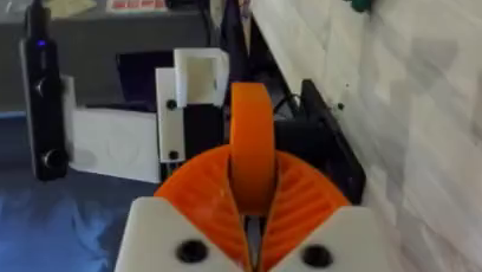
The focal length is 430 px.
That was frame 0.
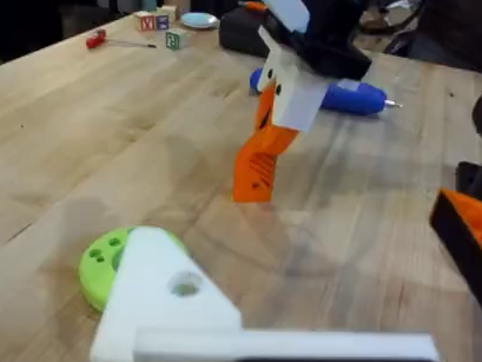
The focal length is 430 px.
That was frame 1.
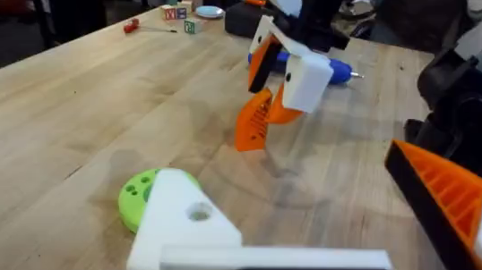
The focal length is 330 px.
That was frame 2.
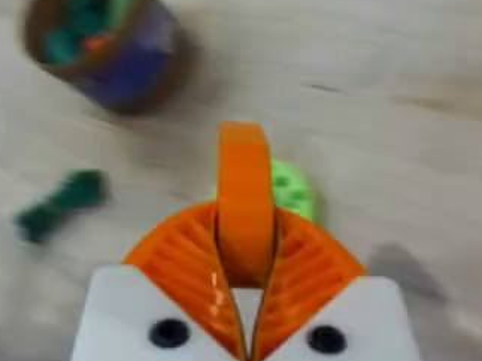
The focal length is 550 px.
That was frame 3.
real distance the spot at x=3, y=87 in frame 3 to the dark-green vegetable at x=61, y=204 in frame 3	9.3 in
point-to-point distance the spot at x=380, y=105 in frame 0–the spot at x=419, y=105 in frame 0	2.5 in
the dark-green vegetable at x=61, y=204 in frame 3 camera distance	20.6 in
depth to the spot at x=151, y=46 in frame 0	126.1 in
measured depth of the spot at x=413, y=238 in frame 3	15.1 in
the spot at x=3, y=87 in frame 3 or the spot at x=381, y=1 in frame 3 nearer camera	the spot at x=381, y=1 in frame 3
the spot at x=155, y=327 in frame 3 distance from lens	5.5 in
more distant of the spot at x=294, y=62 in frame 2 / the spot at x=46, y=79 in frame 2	the spot at x=46, y=79 in frame 2
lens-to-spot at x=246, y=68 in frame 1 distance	30.2 in
